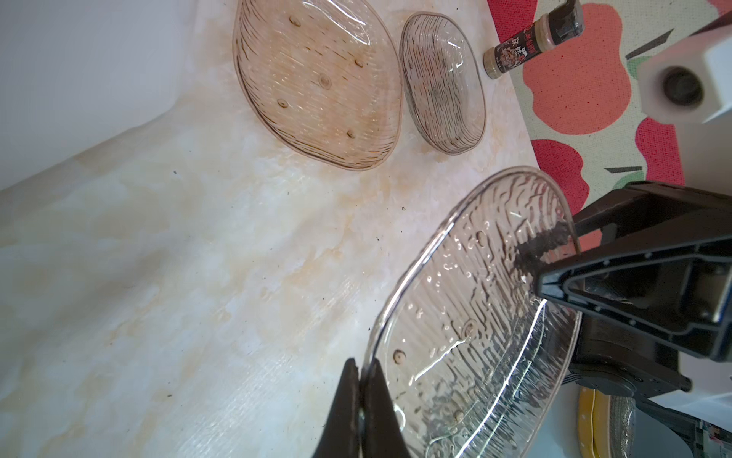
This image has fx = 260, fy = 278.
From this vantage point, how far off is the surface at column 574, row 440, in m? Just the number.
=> 0.497
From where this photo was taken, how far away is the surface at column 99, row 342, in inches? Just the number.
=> 5.2
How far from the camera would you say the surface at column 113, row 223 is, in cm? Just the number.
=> 13.7
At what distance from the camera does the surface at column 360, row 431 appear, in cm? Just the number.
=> 6.9
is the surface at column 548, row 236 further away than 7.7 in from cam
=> No.
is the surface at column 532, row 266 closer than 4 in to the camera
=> No.
